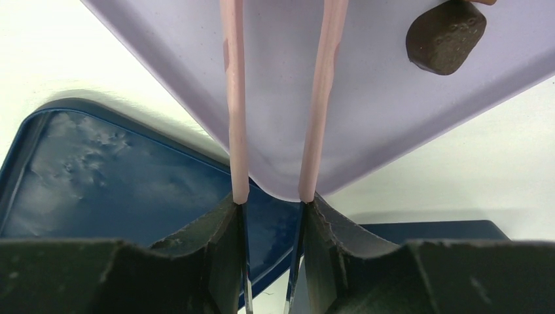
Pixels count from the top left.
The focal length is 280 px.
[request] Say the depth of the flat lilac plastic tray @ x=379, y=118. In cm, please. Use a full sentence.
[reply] The picture puts the flat lilac plastic tray @ x=379, y=118 at a depth of 16.3 cm.
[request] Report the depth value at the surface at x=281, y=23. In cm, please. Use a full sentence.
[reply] The distance between the lens and the surface at x=281, y=23 is 12.5 cm.
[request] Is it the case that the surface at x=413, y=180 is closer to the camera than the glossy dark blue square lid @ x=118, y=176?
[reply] No
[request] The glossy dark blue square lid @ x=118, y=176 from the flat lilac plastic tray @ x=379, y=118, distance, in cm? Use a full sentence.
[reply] From the glossy dark blue square lid @ x=118, y=176 to the flat lilac plastic tray @ x=379, y=118 it is 15.3 cm.
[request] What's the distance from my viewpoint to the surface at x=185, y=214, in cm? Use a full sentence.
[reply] The distance between the lens and the surface at x=185, y=214 is 18.6 cm.
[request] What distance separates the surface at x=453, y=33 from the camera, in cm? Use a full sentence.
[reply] Relative to the camera, the surface at x=453, y=33 sits at a depth of 12.3 cm.
